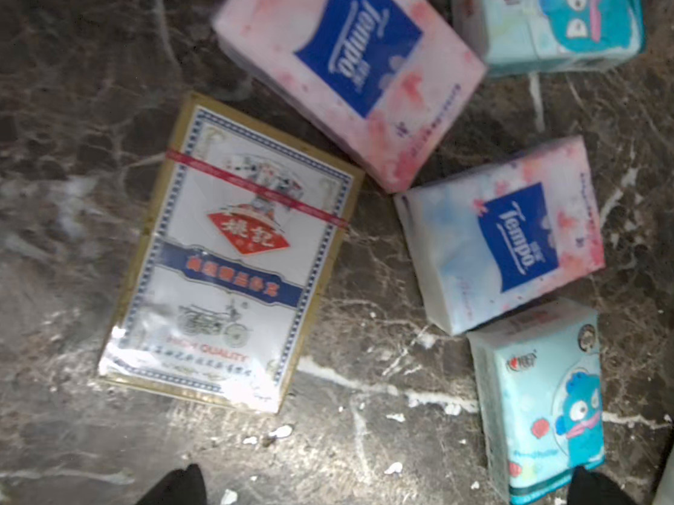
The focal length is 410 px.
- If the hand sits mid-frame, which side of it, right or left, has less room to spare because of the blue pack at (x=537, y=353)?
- right
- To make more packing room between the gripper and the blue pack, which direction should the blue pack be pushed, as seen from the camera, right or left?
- right
